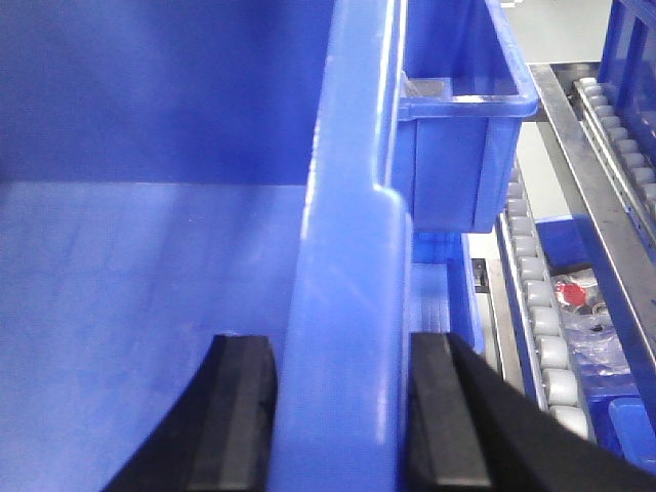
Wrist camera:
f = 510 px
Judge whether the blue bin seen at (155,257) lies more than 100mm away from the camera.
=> yes
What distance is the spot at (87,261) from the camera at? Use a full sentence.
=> The z-distance from the camera to the spot at (87,261) is 306mm.
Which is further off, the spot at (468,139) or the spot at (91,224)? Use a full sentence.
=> As for the spot at (468,139) and the spot at (91,224), the farther away is the spot at (468,139).
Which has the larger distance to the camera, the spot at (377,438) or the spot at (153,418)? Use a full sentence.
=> Comparing the spot at (377,438) with the spot at (153,418), the object at greater depth is the spot at (153,418).
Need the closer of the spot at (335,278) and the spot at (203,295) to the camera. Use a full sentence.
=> Looking at the spot at (335,278) and the spot at (203,295), the camera sits closer to the spot at (335,278).
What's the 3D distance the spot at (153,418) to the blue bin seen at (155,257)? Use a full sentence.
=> The distance separating the spot at (153,418) and the blue bin seen at (155,257) is roughly 93mm.
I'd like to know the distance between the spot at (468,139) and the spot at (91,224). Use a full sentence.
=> The vector from the spot at (468,139) to the spot at (91,224) has a length of 332mm.
